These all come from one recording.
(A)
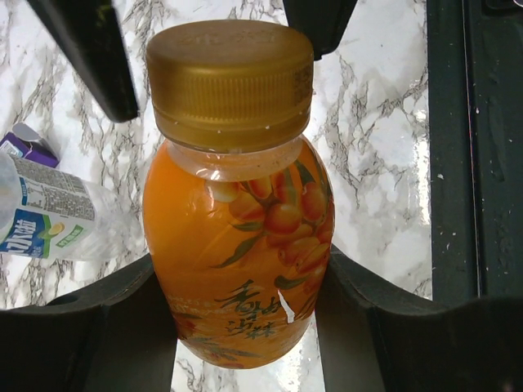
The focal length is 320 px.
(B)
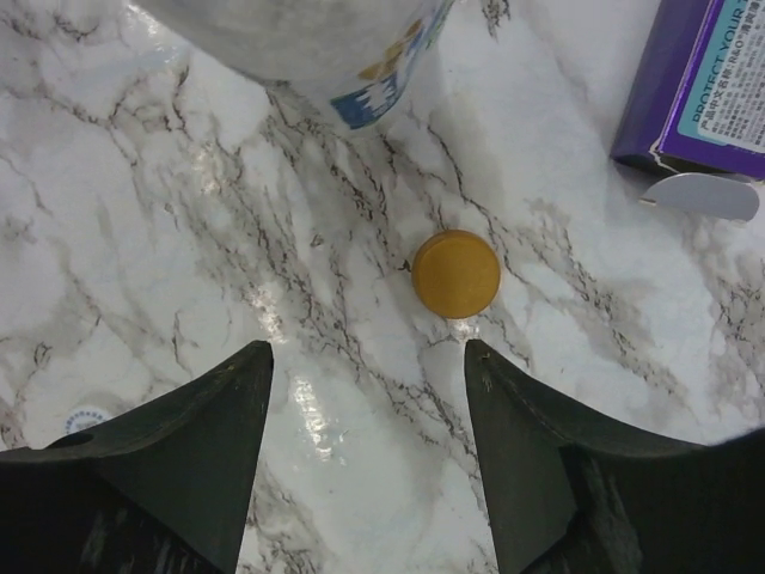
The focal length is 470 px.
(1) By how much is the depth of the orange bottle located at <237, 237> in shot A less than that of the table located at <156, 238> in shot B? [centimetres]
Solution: 13.9 cm.
